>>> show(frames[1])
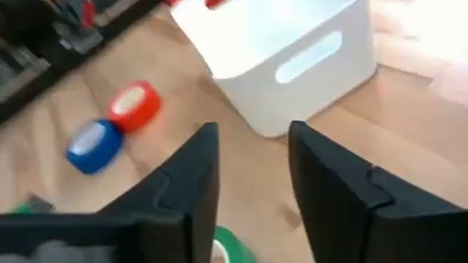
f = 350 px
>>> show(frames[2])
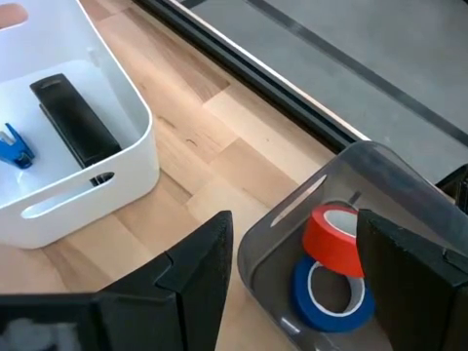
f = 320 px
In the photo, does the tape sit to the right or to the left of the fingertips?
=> Right
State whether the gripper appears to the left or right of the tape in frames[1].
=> Right
